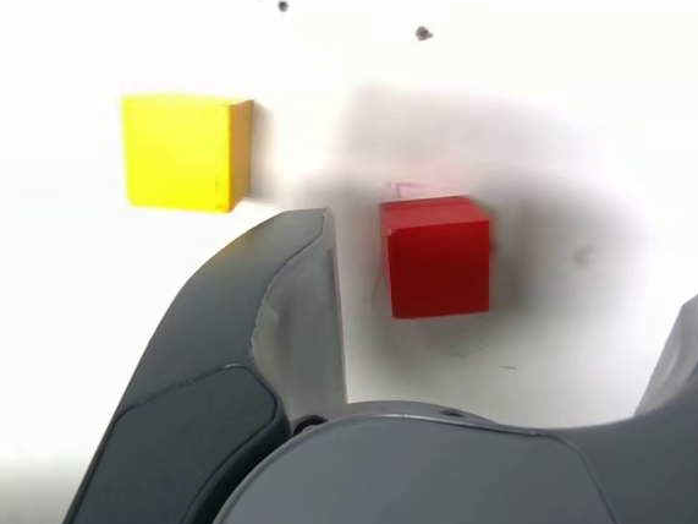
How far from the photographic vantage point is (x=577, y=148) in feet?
0.705

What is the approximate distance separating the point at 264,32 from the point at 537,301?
0.591 feet

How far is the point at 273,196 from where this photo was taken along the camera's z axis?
220mm

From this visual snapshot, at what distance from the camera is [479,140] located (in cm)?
21.3

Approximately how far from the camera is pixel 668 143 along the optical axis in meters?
0.215

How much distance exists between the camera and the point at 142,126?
170 millimetres

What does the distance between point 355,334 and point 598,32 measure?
0.172m

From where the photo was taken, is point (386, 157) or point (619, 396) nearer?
point (386, 157)

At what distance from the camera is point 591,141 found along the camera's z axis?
214mm

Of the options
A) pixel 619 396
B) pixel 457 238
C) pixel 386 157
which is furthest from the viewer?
pixel 619 396

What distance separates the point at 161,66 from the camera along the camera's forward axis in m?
0.198

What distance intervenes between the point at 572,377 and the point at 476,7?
0.191 meters

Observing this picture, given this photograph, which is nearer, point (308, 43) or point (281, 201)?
point (308, 43)

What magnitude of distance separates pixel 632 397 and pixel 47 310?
1.042 ft

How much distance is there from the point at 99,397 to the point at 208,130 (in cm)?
17.7

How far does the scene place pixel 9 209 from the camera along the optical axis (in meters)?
0.220

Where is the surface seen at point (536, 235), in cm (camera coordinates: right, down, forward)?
(8.9, -1.3, 23.0)

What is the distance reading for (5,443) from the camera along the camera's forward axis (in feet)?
0.897

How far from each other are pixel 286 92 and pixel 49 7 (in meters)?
0.103

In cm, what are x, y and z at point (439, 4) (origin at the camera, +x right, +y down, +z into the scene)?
(3.6, -10.4, 19.2)

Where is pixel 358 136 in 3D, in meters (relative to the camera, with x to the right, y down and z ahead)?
(0.004, -0.055, 0.211)

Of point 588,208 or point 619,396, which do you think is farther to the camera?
point 619,396

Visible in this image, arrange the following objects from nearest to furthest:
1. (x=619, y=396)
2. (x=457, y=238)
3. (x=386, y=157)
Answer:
(x=457, y=238)
(x=386, y=157)
(x=619, y=396)
